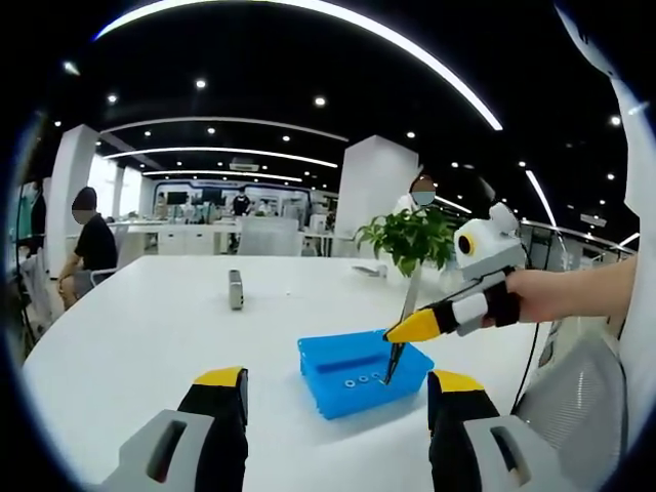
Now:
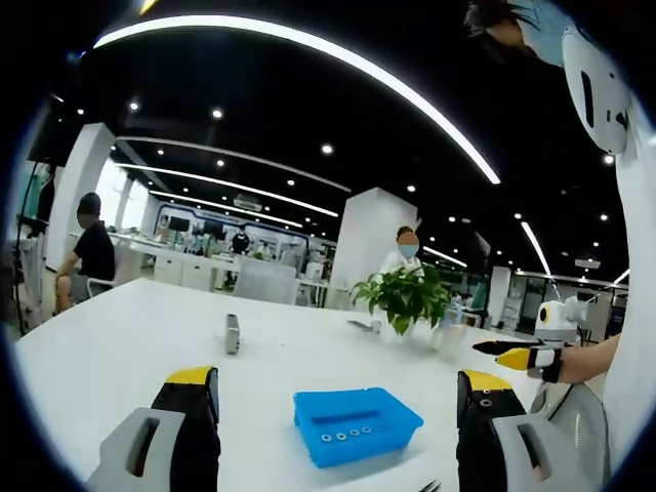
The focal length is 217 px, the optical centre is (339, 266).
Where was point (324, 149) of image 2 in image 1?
[317, 101]
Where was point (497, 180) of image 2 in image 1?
[499, 127]
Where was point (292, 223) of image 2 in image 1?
[291, 179]
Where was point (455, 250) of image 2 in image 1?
[459, 196]
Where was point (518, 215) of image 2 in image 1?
[522, 163]
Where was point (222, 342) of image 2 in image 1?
[226, 300]
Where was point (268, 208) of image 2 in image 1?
[265, 167]
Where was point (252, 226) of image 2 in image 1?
[251, 186]
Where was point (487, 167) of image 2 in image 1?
[488, 113]
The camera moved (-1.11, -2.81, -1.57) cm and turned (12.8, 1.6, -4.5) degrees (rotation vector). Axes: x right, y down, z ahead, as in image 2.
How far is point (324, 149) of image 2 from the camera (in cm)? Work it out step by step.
Same point in image 1: (317, 101)
Lens distortion: too large to triangulate
Depth by eye ≈ 274.3 cm
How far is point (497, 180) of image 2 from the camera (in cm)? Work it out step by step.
Same point in image 1: (499, 127)
Lens distortion: too large to triangulate
Depth by eye ≈ 191.0 cm
